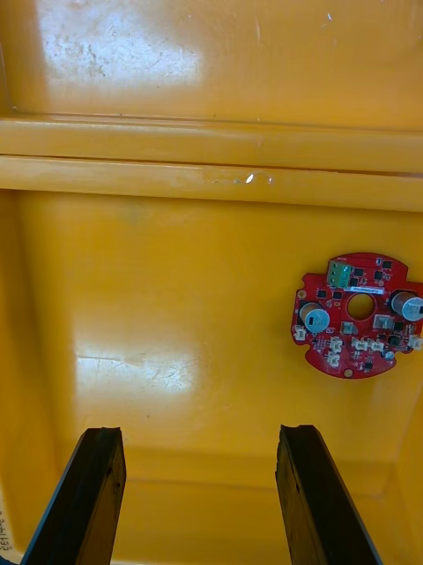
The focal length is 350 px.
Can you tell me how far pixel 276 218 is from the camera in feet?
0.744

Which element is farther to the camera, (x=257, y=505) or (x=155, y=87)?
(x=257, y=505)

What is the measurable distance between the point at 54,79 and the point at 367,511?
0.417 meters

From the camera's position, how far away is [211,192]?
159mm

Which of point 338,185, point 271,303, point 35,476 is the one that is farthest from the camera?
point 35,476

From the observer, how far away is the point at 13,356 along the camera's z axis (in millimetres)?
249

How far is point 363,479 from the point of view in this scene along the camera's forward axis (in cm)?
31.0

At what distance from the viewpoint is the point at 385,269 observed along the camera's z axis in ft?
0.763

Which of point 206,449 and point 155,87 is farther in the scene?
point 206,449

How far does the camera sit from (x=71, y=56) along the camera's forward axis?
0.651ft

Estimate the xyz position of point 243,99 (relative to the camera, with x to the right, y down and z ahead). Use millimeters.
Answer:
(24, -102, 202)

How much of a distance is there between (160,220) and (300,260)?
0.098 meters

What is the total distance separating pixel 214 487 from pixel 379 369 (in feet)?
0.613

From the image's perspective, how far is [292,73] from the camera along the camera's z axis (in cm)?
19.6

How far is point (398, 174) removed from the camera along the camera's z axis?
0.152 metres

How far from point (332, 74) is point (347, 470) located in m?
0.315

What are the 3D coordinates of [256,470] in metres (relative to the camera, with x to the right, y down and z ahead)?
(0.049, 0.178, 0.311)

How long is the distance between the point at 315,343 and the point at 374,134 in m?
0.146

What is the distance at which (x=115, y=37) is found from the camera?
0.635 ft

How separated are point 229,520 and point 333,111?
1.086 ft

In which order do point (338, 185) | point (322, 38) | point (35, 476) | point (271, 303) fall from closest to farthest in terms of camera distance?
point (338, 185)
point (322, 38)
point (271, 303)
point (35, 476)

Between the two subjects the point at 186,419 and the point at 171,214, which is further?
the point at 186,419

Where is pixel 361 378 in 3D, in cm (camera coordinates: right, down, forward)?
(11.5, 7.6, 25.0)
